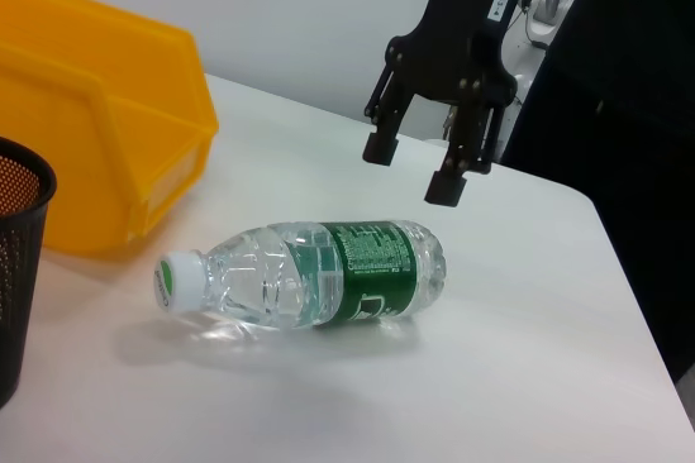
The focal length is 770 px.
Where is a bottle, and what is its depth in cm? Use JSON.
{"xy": [288, 273], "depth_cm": 41.8}
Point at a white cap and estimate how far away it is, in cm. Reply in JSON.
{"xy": [181, 278], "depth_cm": 39.6}
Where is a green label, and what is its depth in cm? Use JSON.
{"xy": [375, 251], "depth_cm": 44.5}
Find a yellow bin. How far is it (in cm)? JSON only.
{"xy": [94, 84], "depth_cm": 40.3}
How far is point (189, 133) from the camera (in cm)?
53.6
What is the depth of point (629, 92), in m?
1.053
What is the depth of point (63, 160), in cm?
42.8
